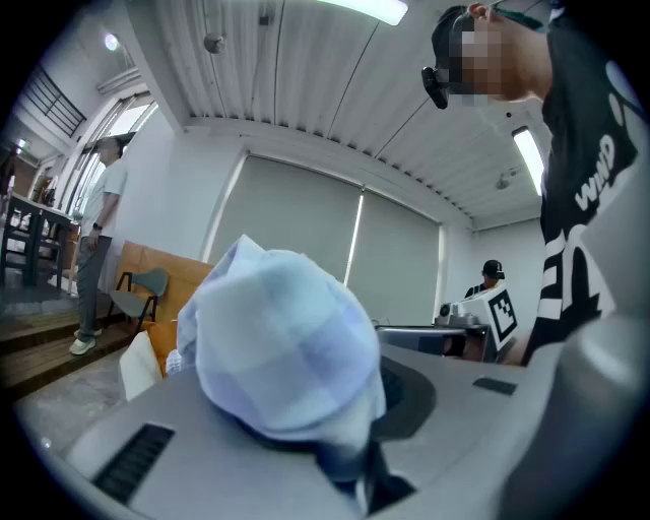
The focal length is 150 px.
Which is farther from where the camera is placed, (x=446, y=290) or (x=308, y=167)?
(x=446, y=290)

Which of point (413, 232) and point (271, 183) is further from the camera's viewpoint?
point (413, 232)

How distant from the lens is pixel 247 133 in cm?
148.8

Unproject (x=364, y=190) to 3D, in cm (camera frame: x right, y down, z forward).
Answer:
(55.2, -97.8, 205.7)

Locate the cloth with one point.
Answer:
[279,344]

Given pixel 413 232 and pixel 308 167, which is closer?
pixel 308 167

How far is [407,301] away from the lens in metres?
2.080

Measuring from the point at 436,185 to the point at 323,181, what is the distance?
176.6 cm

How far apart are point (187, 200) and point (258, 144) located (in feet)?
3.641

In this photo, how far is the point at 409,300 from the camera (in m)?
2.091

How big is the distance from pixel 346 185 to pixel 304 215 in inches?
30.18

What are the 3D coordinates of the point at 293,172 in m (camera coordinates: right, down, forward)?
(-0.426, -1.135, 1.835)

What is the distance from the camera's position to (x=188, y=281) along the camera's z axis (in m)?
1.255

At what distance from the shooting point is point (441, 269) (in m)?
2.252

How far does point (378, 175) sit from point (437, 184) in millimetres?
1023

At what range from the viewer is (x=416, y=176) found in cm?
193.9

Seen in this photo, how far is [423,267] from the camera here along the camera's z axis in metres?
2.208

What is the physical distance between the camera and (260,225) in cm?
169.0
